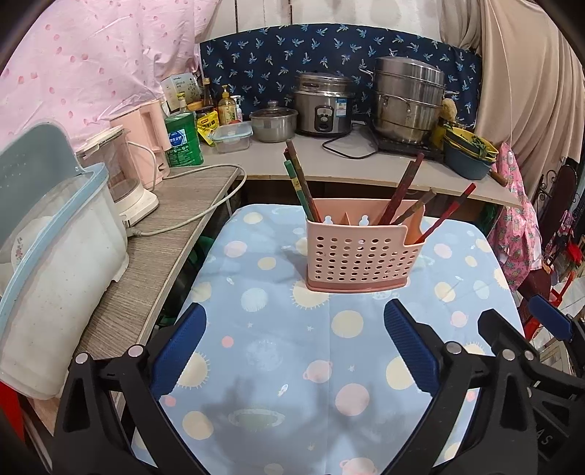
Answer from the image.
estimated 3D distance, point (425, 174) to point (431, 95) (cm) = 29
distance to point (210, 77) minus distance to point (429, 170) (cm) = 25
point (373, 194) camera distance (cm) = 66
